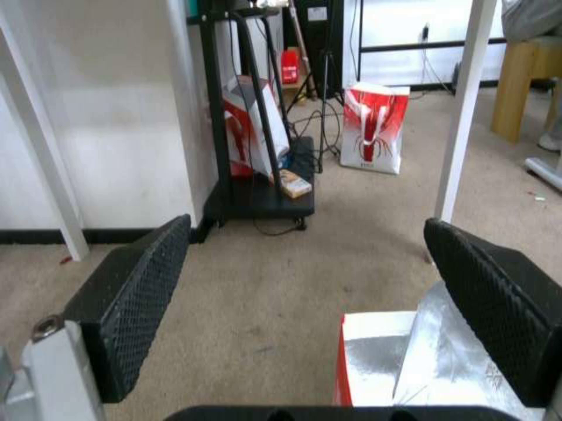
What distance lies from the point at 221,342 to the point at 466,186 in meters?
1.155

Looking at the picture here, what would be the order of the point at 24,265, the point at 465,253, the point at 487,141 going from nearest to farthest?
the point at 465,253 → the point at 24,265 → the point at 487,141

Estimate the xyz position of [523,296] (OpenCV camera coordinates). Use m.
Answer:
(0.063, 0.017, 0.074)

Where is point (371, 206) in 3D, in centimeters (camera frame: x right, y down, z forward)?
(36.8, -1.4, 118.2)

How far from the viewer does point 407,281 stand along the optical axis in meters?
0.843

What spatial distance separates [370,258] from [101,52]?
0.950 metres

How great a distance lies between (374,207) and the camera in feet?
3.847

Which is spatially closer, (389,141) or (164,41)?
(164,41)

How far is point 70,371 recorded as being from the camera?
6.2cm

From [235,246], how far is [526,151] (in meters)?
1.594

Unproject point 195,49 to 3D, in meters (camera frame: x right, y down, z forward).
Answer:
(-0.309, -0.432, 1.014)

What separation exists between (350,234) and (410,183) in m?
0.458

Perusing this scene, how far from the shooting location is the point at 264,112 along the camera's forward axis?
98.5 centimetres

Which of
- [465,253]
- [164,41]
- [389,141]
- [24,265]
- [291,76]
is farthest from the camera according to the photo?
[291,76]

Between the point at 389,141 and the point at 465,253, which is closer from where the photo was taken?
the point at 465,253

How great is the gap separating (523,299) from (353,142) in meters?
1.399

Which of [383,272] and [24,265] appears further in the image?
[24,265]

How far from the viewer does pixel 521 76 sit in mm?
1553

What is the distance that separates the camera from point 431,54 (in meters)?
2.612

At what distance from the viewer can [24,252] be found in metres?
1.071

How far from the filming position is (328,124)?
2.019 metres

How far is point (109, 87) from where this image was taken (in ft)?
2.854

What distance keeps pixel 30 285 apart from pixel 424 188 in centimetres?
152.8
